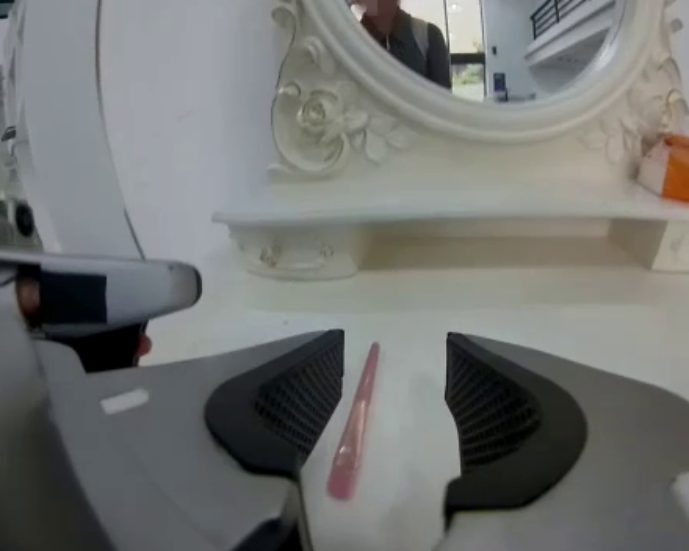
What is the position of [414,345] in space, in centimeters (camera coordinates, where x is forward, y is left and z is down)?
(20.0, -5.8, 6.2)

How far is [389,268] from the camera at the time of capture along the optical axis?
0.294 meters

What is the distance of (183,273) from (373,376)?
139 millimetres

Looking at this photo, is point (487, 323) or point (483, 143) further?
point (483, 143)

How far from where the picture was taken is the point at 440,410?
0.497 feet

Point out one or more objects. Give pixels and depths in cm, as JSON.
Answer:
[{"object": "pink stick", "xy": [356, 435], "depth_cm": 14.6}, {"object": "desk", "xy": [570, 287], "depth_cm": 19.0}]

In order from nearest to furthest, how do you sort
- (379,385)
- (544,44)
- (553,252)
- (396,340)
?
(379,385), (396,340), (553,252), (544,44)

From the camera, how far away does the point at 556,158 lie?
0.677 feet

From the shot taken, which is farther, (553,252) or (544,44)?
(544,44)

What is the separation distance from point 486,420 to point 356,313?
180 millimetres

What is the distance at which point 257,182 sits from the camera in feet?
1.389

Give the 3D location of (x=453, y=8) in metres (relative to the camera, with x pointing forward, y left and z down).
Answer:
(2.424, -1.835, -5.076)

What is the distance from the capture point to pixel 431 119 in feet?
0.762

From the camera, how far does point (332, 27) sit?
0.199 meters

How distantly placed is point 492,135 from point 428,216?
0.496 feet

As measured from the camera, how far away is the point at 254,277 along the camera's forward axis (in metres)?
0.328

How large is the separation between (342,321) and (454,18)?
5770 mm

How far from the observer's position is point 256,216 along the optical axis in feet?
0.831
